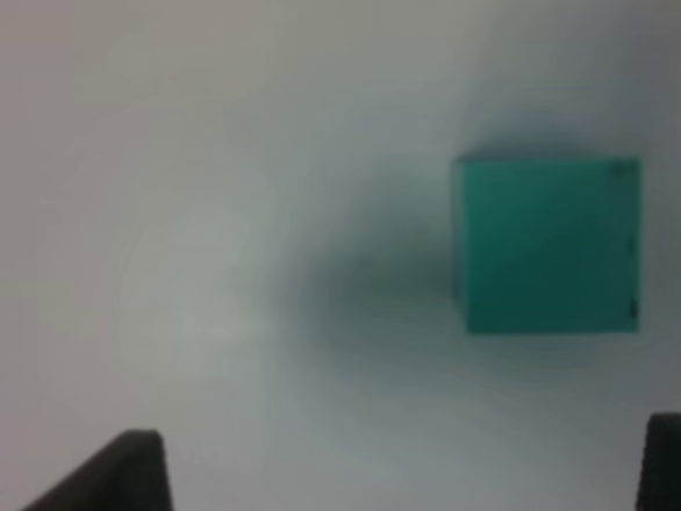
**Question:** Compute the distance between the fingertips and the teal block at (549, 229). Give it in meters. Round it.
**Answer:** 0.07 meters

